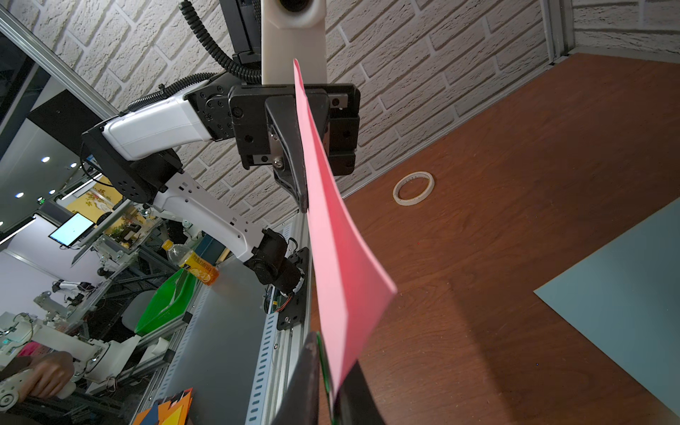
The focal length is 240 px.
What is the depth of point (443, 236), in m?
0.411
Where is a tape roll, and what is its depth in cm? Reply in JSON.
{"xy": [421, 174], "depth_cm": 54.3}
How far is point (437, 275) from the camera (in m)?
0.373
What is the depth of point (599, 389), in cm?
21.3
